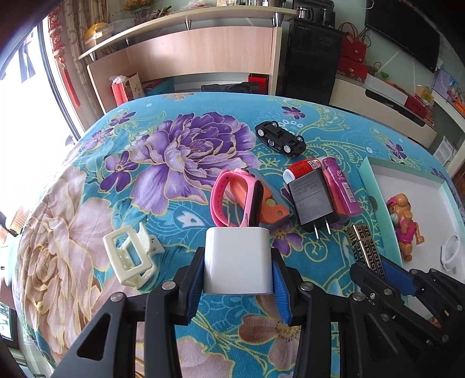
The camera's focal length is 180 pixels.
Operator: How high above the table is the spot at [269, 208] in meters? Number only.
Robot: 0.018
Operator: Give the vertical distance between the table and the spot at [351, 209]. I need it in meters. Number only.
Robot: 0.026
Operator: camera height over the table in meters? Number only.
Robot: 0.158
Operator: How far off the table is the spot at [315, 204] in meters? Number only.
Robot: 0.029
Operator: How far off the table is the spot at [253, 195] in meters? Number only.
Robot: 0.037
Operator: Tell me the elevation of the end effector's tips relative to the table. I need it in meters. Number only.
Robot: 0.029
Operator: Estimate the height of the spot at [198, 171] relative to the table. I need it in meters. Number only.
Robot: 0.000
